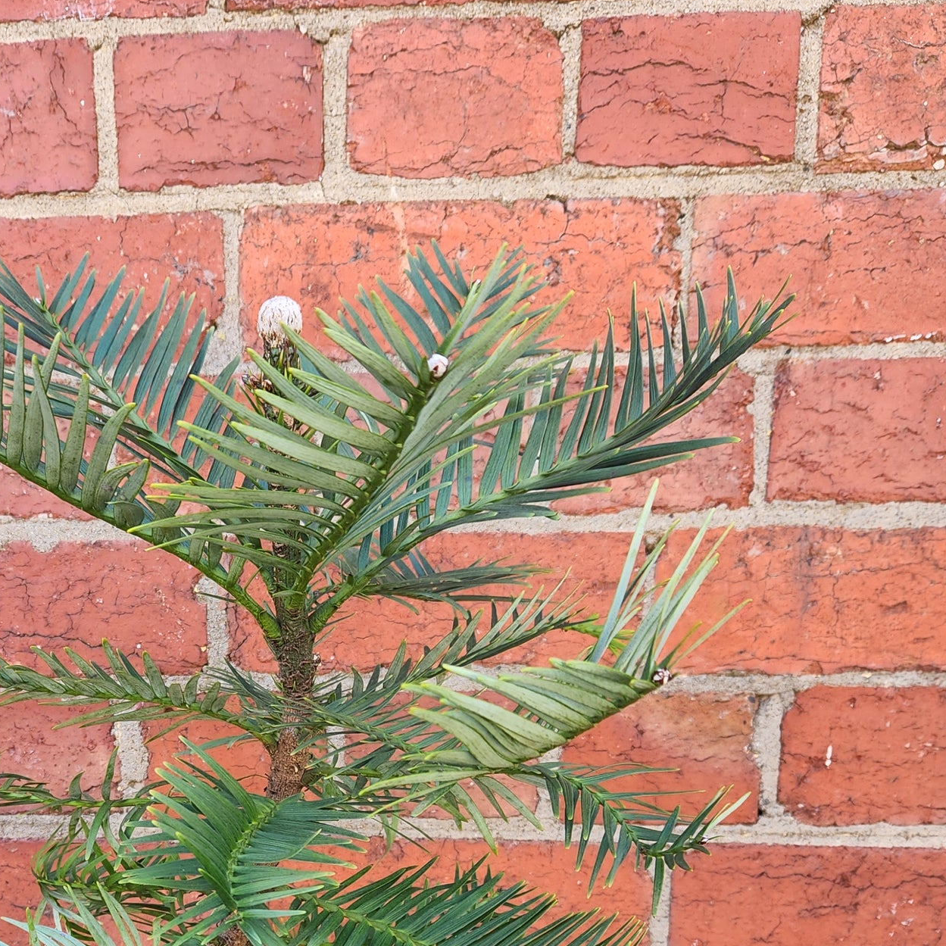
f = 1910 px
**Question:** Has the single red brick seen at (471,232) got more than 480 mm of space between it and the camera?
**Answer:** yes

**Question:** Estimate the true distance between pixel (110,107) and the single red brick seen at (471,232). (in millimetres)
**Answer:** 212

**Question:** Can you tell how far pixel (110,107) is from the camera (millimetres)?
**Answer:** 1059

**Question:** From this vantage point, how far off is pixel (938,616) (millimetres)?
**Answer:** 1090

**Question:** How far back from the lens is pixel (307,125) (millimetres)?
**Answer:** 1056

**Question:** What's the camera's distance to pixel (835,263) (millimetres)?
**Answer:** 1054

